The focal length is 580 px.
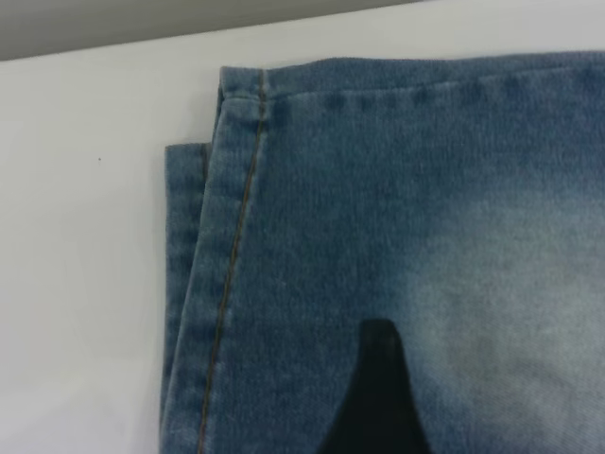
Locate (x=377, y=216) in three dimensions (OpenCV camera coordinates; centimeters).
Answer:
(2.7, -0.7, 22.6)

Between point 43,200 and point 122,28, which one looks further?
point 122,28

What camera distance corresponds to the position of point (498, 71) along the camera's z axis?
0.246 metres

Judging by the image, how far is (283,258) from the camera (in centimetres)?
22.3

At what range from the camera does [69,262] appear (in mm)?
229

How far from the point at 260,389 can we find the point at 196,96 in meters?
0.129

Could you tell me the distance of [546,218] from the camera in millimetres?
228

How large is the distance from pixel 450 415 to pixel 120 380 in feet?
0.396

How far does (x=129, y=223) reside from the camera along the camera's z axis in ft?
0.771

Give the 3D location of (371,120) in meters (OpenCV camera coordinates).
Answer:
(0.026, -0.047, 0.238)

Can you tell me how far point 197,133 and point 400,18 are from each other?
111 millimetres

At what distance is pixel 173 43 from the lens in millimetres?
262

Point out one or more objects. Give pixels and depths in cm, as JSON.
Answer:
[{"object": "leg hems", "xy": [243, 83], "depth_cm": 24.8}]

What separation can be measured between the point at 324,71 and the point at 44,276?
0.461 ft

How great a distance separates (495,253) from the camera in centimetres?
22.2

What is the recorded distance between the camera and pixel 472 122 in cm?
23.8
